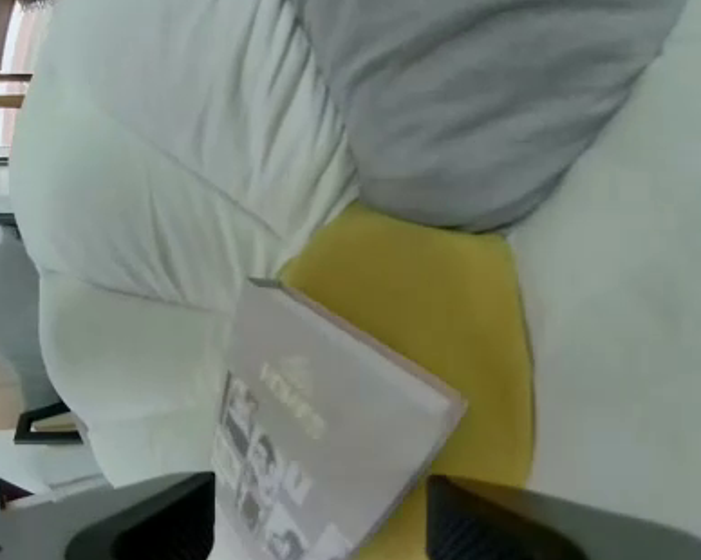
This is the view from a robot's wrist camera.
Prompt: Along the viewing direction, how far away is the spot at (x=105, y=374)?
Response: About 278mm.

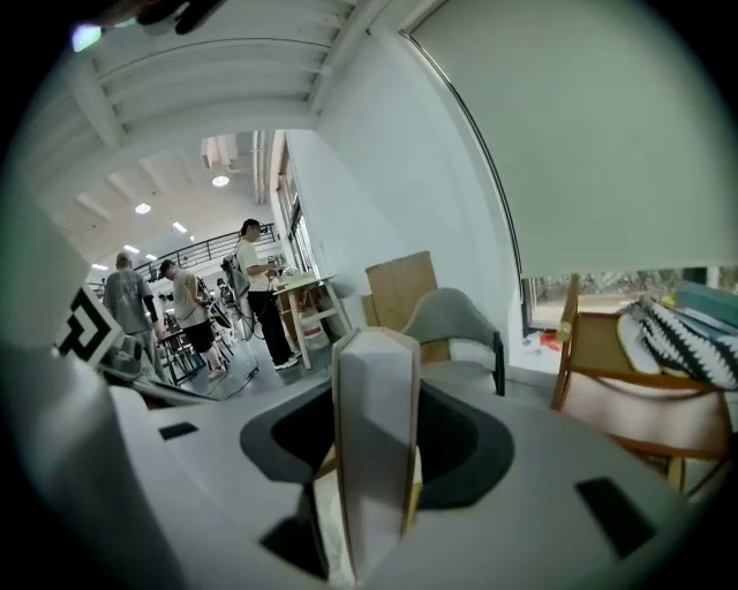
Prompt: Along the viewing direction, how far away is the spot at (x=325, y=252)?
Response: About 2157mm.

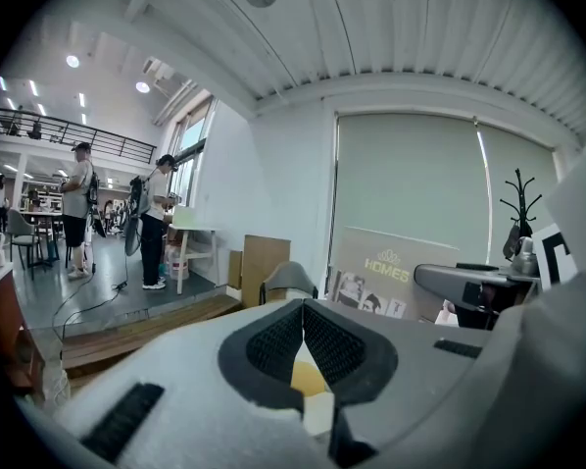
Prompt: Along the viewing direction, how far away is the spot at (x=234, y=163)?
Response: About 1941mm.

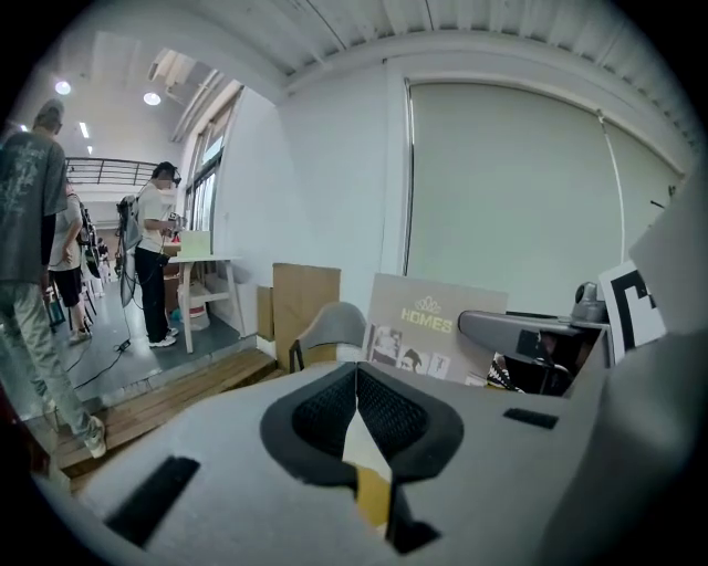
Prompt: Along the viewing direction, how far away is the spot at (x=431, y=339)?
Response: About 168mm.

